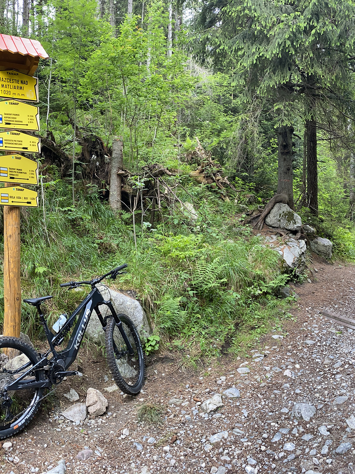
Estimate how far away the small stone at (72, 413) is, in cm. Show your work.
Edges: (63, 416), (85, 404)
Actual span ~ 26.5 cm
Apparent span = sqrt((85 - 63)**2 + (416 - 404)**2) = 25 px
Focal length ~ 330 px
Depth = focal length * actual span / apparent span = 330 * 26.5 / 25 = 349.8 cm
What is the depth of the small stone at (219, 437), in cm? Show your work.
Edges: (208, 441), (228, 433)
Actual span ~ 20.7 cm
Apparent span = sqrt((228 - 208)**2 + (441 - 433)**2) = 22 px
Depth = focal length * actual span / apparent span = 330 * 20.7 / 22 = 310.5 cm
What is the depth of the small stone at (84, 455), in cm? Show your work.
Edges: (76, 454), (92, 454)
Actual span ~ 15.1 cm
Apparent span = 92 - 76 = 16 px
Depth = focal length * actual span / apparent span = 330 * 15.1 / 16 = 311.4 cm
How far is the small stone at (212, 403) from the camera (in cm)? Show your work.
Edges: (201, 408), (221, 395)
Actual span ~ 27.0 cm
Apparent span = sqrt((221 - 201)**2 + (408 - 395)**2) = 24 px
Depth = focal length * actual span / apparent span = 330 * 27.0 / 24 = 371.2 cm
